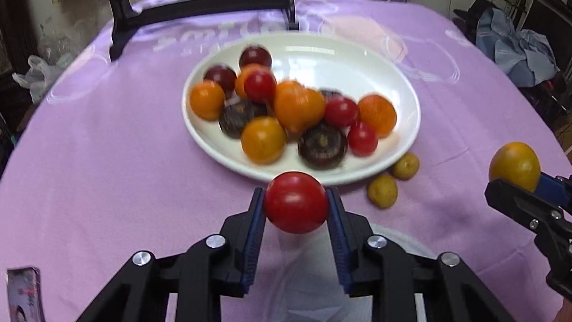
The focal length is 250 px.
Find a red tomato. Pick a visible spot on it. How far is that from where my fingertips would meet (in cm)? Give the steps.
Where the fingertips would meet: at (294, 198), depth ≈ 13.1 cm
Red tomato: at (362, 136), depth ≈ 20.6 cm
Ahead = object depth - fingertip depth = 20.6 - 13.1 = 7.5 cm
Right of the fingertips ≈ 5.8 cm
Down from the fingertips ≈ -3.4 cm
Total distance = √(ahead² + right² + down²) = √(7.5² + 5.8² + (-3.4)²) = 10.1 cm
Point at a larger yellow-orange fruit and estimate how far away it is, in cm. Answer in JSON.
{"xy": [504, 167], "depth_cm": 10.1}
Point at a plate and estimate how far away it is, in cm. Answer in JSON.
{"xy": [319, 61], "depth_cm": 32.8}
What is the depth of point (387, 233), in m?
0.180
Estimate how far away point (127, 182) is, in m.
0.194
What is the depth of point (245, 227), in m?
0.088
